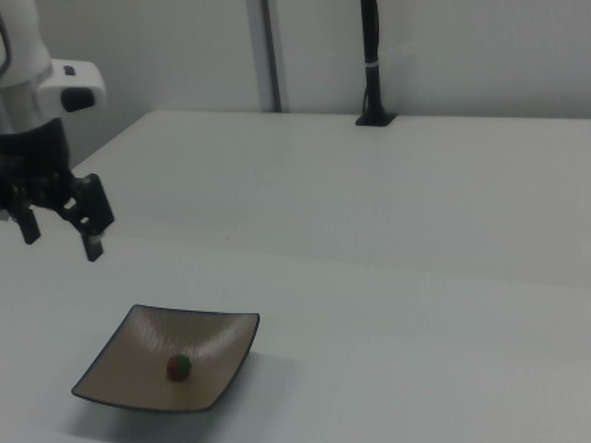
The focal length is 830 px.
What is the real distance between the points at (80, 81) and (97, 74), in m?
0.028
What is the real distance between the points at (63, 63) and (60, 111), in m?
0.056
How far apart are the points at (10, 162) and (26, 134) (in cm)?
3.3
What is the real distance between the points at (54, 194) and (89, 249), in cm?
7.1
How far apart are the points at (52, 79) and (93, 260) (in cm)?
20.6
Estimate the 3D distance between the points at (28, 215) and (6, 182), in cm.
4.4
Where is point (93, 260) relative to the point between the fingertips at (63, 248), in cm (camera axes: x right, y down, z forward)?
3.8, 1.5, -3.0
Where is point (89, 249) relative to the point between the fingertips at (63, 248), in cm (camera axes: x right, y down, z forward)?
3.5, 0.3, -4.0
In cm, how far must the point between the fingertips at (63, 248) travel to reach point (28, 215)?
5.5
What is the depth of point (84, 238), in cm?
88.5
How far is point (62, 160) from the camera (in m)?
0.843
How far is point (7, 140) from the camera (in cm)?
81.3
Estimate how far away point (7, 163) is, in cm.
82.9
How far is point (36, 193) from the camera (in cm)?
86.5
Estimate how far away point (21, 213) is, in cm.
92.9
